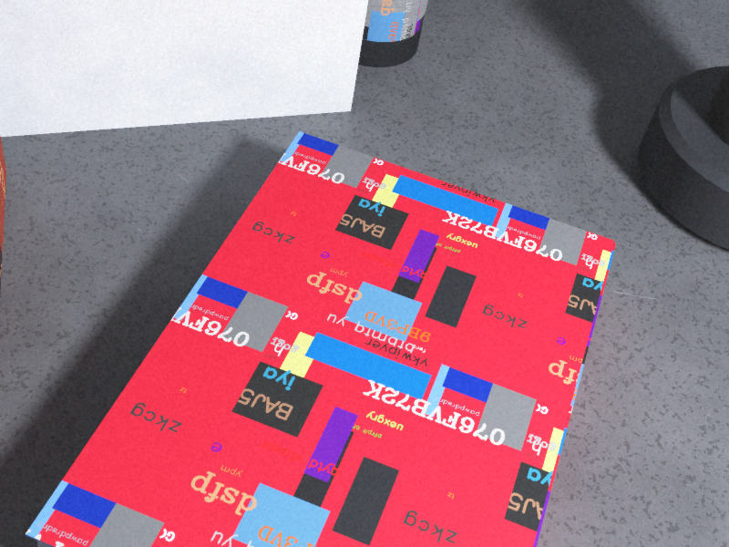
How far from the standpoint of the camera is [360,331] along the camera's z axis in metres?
0.33

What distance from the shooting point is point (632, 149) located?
18.44 inches

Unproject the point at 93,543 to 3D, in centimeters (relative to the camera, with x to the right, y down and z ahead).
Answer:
(-7.4, 7.4, 26.9)

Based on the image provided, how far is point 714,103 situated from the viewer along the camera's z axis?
0.43m

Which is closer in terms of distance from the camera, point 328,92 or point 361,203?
point 361,203

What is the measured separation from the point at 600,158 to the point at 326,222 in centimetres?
16.0

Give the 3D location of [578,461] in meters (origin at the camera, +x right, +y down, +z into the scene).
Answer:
(0.075, 0.066, 0.344)

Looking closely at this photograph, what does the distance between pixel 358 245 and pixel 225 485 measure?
0.359 ft

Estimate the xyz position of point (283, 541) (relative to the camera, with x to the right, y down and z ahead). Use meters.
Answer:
(-0.023, 0.076, 0.277)

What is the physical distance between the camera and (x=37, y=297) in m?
0.36

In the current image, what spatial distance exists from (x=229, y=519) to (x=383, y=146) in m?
0.21

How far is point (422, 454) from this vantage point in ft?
0.99

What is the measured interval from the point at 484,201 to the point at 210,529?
17.3cm

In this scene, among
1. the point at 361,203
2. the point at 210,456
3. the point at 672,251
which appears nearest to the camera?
the point at 210,456

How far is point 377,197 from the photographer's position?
1.242 feet

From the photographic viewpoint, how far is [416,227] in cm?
37.0

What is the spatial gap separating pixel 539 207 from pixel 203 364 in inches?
7.19

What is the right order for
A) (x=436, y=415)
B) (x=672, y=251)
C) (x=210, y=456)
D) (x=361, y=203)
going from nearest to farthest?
(x=210, y=456)
(x=436, y=415)
(x=361, y=203)
(x=672, y=251)

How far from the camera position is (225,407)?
1.000ft

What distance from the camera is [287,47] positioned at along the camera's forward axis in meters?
0.42

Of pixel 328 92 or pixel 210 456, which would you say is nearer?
pixel 210 456

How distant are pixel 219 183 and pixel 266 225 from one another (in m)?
0.06

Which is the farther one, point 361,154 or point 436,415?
point 361,154
